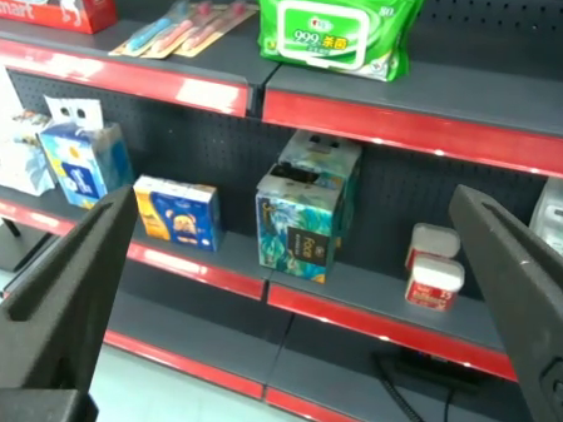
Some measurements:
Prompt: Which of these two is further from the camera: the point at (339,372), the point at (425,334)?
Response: point at (339,372)

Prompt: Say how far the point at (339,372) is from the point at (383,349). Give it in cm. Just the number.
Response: 13.3

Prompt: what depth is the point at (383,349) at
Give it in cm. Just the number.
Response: 106.2

